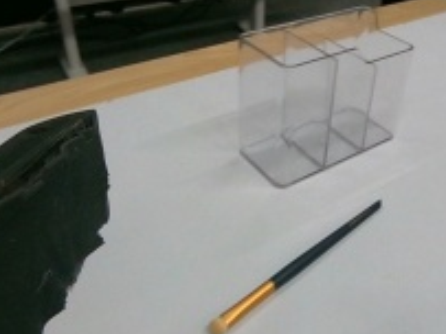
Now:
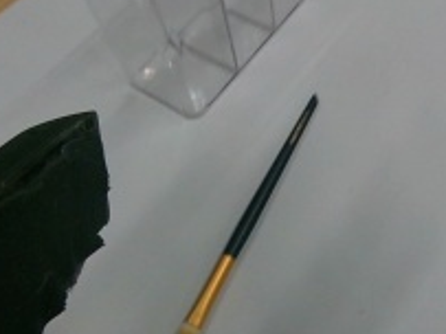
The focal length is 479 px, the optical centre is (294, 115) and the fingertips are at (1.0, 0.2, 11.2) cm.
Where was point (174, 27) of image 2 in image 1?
[289, 125]
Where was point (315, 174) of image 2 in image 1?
[363, 253]
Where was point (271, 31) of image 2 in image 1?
[358, 150]
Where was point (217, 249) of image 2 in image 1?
[265, 277]
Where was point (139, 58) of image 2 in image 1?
[254, 137]
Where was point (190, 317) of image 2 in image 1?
[224, 315]
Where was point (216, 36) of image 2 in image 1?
[316, 141]
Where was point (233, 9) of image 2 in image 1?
[335, 129]
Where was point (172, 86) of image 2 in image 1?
[270, 162]
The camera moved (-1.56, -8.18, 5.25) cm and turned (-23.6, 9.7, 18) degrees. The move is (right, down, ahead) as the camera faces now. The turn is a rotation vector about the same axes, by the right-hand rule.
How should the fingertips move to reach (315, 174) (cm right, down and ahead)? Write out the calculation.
Match in image 1: (363, 253)
Lens distortion: small
With the camera's turn undone = (363, 253) rotated by (23.6, -9.7, -18) degrees = (288, 40)
Shift in y = 40 - 174 = -134 px
Pixels from centre = 40 - 115 = -75 px
Depth = (focal length * move down - pixels from centre * move ahead) / shift = (479 * (-8.18) - (-75) * 5.25) / (-134) = (-3918.22 - (-393.75)) / (-134) = -3524.47 / (-134) = 26.3 cm
Right of the camera = (x - centre x) * depth / focal length = (315 - 294) * 26.3 / 479 = 1.2 cm
Down from the camera = (y - centre y) * depth / focal length = (174 - 115) * 26.3 / 479 = 3.2 cm
Offset = (right, down, depth) - fingertips = (1.2, 3.2, 26.3) - (1.0, 0.2, 11.2) = (0.2, 3.0, 15.1) cm
Is that point where the fingertips would close? no
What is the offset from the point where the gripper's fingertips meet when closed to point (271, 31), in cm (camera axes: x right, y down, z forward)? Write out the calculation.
Match in image 1: (358, 150)
Lens distortion: small
With the camera's turn undone = (358, 150) rotated by (23.6, -9.7, -18) degrees = (254, -60)
Shift in y = -60 - 31 = -91 px
Pixels from centre = -60 - 115 = -175 px
Depth = (focal length * move down - pixels from centre * move ahead) / shift = (479 * (-8.18) - (-175) * 5.25) / (-91) = (-3918.22 - (-918.75)) / (-91) = -2999.47 / (-91) = 33.0 cm
Right of the camera = (x - centre x) * depth / focal length = (271 - 294) * 33.0 / 479 = -1.6 cm
Down from the camera = (y - centre y) * depth / focal length = (31 - 115) * 33.0 / 479 = -5.8 cm
Offset = (right, down, depth) - fingertips = (-1.6, -5.8, 33.0) - (1.0, 0.2, 11.2) = (-2.6, -6.0, 21.8) cm
Is that point where the fingertips would close? no
